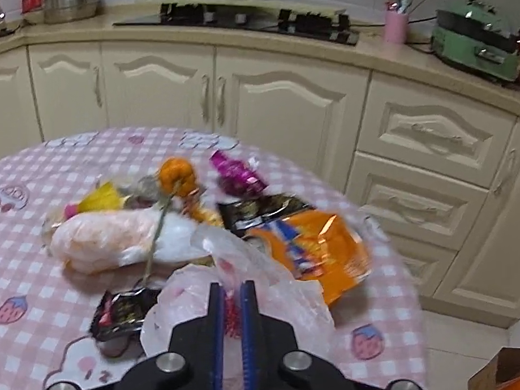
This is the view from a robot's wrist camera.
Operator: Hit the white-and-orange bag near column 111, row 238 sideways toward the nearest side edge of the frame. Which way is that, right or left?
(1) right (2) left
Robot: 2
Operator: If the arm swaps the places of the purple wrapper near column 237, row 175 and the black wrapper near column 123, row 311, which way does the black wrapper near column 123, row 311 travel in the image, right or left?
(1) right (2) left
Robot: 1
Operator: If the camera faces along -z, as in OpenGL, which would have the larger z coordinate, the black wrapper near column 123, row 311 or the purple wrapper near column 237, row 175?
(1) the black wrapper (2) the purple wrapper
Robot: 1
Operator: If this photo were printed on thin paper and viewed from the printed side, on which side would the black wrapper near column 123, row 311 be: left or right?
(1) right (2) left
Robot: 2
